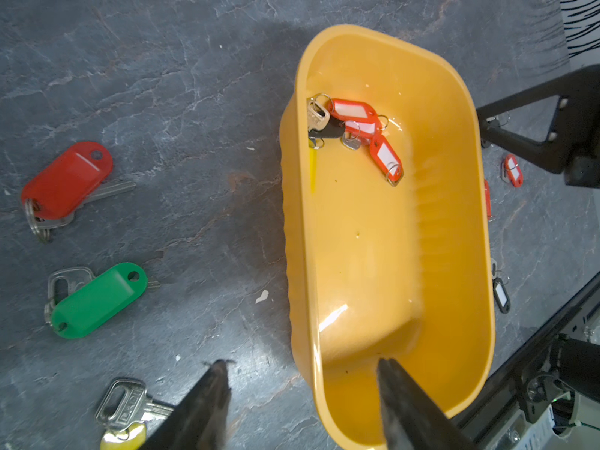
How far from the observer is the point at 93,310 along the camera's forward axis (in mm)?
143

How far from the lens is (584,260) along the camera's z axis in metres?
0.42

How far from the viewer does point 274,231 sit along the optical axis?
0.645 feet

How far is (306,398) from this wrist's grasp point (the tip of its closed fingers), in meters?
0.13

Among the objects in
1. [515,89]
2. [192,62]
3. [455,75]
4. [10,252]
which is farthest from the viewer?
[515,89]

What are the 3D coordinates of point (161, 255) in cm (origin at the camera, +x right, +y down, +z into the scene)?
(-8.9, 1.9, 16.4)

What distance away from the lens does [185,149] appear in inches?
6.83

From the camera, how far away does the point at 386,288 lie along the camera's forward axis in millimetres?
236

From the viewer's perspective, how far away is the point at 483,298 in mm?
205

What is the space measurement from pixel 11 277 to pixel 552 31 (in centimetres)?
73.0

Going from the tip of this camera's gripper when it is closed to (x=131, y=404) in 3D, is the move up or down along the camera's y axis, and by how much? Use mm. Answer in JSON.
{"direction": "down", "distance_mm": 48}

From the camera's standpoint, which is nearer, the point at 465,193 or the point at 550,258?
the point at 465,193

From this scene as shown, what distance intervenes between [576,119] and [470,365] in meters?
0.18

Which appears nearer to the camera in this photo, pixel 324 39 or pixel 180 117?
pixel 324 39

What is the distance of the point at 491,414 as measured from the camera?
0.959ft

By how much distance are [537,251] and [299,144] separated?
1.385ft

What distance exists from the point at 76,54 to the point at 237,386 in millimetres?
222

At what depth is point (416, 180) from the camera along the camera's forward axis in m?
0.26

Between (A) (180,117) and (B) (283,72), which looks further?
(B) (283,72)

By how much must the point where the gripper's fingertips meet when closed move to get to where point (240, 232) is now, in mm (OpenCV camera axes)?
(-45, -46, 91)

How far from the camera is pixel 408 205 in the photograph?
10.02 inches

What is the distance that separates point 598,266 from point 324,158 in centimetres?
58.5

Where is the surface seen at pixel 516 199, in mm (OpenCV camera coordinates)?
(303, -33, 347)

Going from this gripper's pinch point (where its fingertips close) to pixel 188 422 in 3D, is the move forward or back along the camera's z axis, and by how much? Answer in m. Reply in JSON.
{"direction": "back", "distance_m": 0.030}

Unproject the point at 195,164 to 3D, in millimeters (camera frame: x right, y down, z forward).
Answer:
(-72, -39, 175)

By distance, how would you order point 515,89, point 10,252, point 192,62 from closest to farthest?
1. point 10,252
2. point 192,62
3. point 515,89

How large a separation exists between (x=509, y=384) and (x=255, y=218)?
0.37 m
